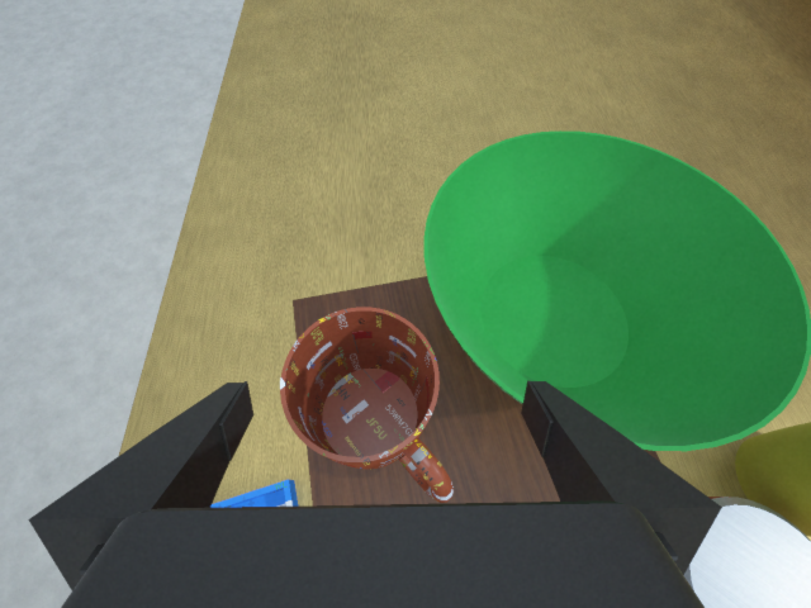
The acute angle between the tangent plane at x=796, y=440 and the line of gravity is 1 degree.
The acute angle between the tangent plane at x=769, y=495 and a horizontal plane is 86 degrees.
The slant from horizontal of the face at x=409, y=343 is 89 degrees.
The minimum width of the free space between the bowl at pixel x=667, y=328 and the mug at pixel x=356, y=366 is 1.5cm.
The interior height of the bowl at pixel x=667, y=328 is 8.3cm.
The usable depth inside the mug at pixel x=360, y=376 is 8.3cm.
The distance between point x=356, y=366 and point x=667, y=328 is 22.3cm.
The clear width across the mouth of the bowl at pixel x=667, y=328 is 21.4cm.
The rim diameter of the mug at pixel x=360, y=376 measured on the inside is 6.9cm.
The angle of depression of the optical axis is 62 degrees.
